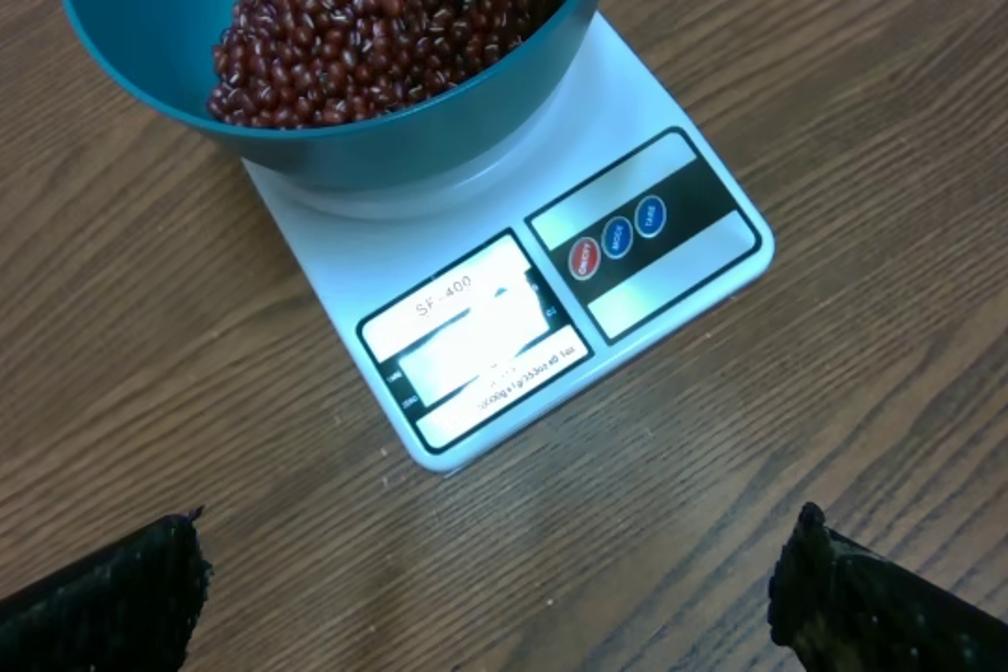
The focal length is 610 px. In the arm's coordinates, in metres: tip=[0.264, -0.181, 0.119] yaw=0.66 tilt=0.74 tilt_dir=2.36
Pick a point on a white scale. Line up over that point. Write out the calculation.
White scale: at (508, 273)
Going straight down, the gripper lands at: (538, 530)
Error right in the image ≈ -0.009 m
Error up in the image ≈ 0.088 m
Image right, in the arm's axes = (cos(yaw), sin(yaw)) = (cos(0.66), sin(0.66)) = (0.790, 0.613)
Image up, in the arm's axes = (-sin(yaw), cos(yaw)) = (-0.613, 0.790)
Move = error right × image right + error up × image up = -0.009 × (0.790, 0.613) + 0.088 × (-0.613, 0.790) = (-0.061, 0.064) m
Goal = tip + move = (0.264, -0.181) + (-0.061, 0.064) = (0.203, -0.117) m
Distance to move = √((-0.061)² + 0.064²) = 0.088 m
Lined up before moving (within 0.02 m)? 0.088 ≥ 0.02, so no
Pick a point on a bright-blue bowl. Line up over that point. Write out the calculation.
Bright-blue bowl: at (148, 38)
Going straight down, the gripper lands at: (538, 530)
Error right in the image ≈ -0.118 m
Error up in the image ≈ 0.148 m
Image right, in the arm's axes = (cos(yaw), sin(yaw)) = (cos(0.66), sin(0.66)) = (0.790, 0.613)
Image up, in the arm's axes = (-sin(yaw), cos(yaw)) = (-0.613, 0.790)
Move = error right × image right + error up × image up = -0.118 × (0.790, 0.613) + 0.148 × (-0.613, 0.790) = (-0.184, 0.045) m
Goal = tip + move = (0.264, -0.181) + (-0.184, 0.045) = (0.080, -0.136) m
Distance to move = √((-0.184)² + 0.045²) = 0.189 m
Lined up before moving (within 0.02 m)? 0.189 ≥ 0.02, so no
